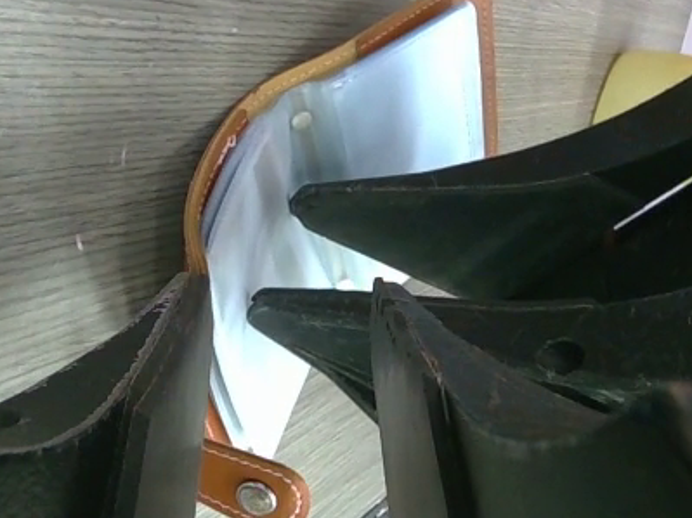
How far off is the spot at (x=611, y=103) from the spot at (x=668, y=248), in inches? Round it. That's roughly 12 inches.
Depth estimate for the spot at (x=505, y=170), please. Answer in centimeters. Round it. Approximately 19 centimeters.
